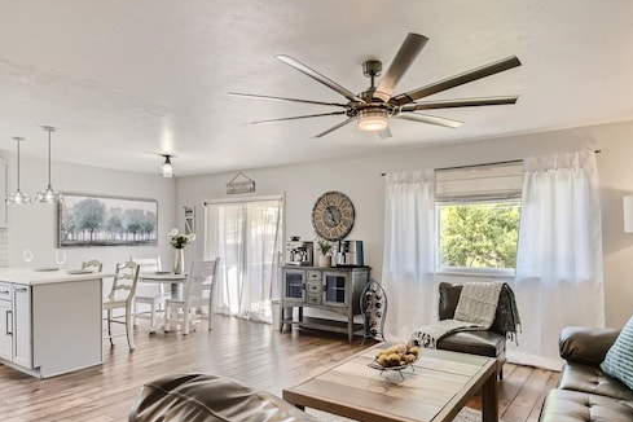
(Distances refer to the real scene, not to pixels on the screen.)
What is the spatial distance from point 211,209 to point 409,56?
5907 millimetres

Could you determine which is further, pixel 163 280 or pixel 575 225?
pixel 163 280

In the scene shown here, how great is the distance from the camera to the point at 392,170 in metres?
5.33

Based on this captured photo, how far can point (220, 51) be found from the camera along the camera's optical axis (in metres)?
2.52

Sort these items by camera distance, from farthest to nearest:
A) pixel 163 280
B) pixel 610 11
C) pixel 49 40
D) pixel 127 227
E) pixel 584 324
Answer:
pixel 127 227, pixel 163 280, pixel 584 324, pixel 49 40, pixel 610 11

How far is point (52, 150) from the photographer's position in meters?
5.48

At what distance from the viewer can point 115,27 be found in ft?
7.47

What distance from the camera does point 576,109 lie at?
11.8 ft

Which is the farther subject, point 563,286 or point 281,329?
point 281,329

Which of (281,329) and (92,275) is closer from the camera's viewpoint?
(92,275)

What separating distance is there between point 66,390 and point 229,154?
3.18 metres

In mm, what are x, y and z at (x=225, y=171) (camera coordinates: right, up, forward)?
(-1480, 639, 7104)

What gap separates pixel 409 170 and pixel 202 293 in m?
3.39

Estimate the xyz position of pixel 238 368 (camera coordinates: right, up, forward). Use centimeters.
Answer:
(-75, -153, 412)

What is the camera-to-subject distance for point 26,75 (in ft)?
9.71

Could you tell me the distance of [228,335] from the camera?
5.50m

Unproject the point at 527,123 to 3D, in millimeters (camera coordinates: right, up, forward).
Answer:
(2018, 830, 4056)

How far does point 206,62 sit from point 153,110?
124cm

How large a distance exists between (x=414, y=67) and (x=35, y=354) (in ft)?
12.9

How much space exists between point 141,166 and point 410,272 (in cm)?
429

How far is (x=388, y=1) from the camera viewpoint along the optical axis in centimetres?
199

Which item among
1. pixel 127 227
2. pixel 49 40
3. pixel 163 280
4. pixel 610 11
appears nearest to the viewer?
pixel 610 11

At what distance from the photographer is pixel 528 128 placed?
4244mm
